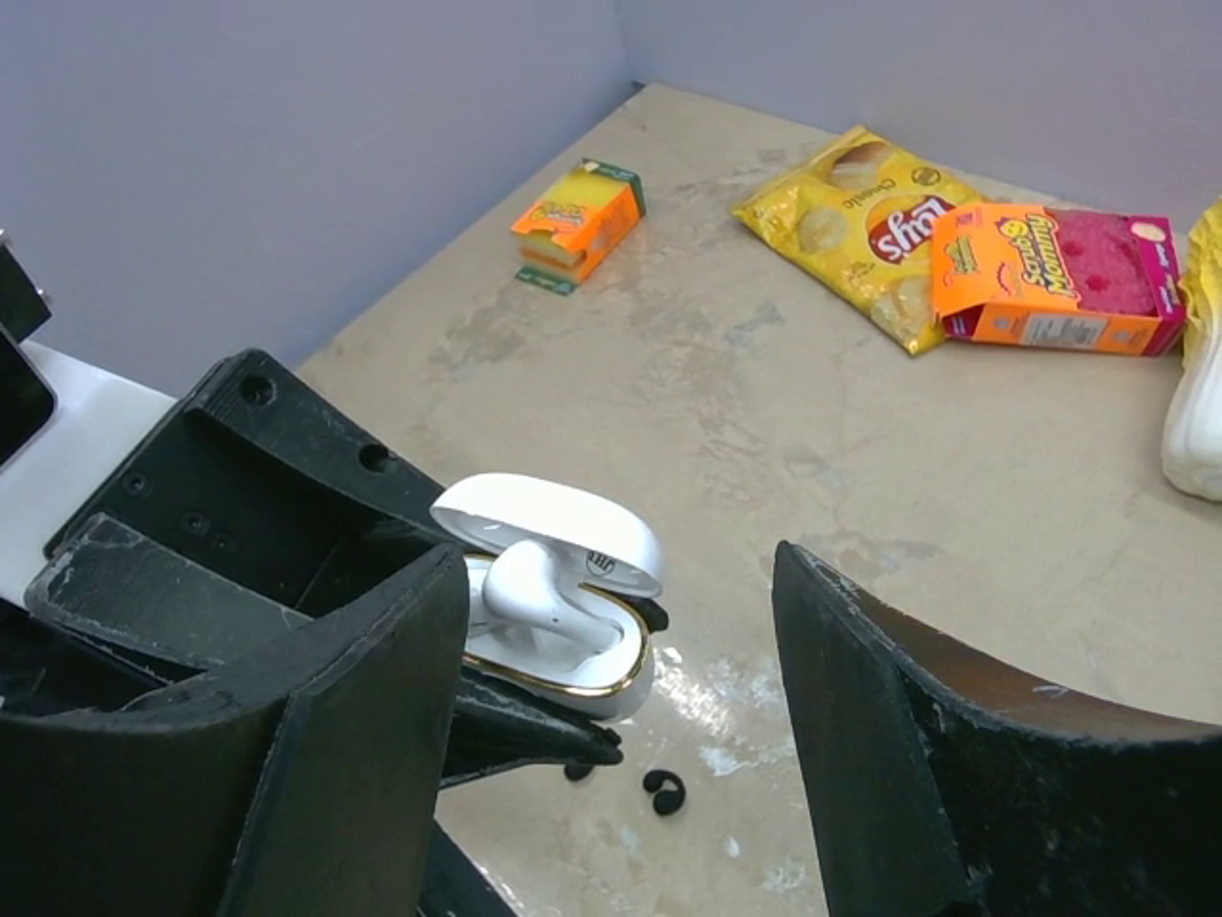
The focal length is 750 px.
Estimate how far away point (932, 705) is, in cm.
7.2
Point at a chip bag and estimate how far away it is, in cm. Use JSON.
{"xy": [850, 214], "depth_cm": 64.9}
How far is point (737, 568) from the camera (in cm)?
51.6
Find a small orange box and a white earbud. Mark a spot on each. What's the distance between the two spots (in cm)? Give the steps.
Small orange box: at (1003, 281), depth ≈ 53.8 cm
White earbud: at (527, 581), depth ≈ 14.8 cm
Difference across the image ≈ 33.2 cm
Depth difference = 53.8 - 14.8 = 39.0 cm
Straight-line distance = √(difference across the image² + depth difference²) = √(33.2² + 39.0²) = 51.2 cm
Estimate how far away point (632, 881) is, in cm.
42.1
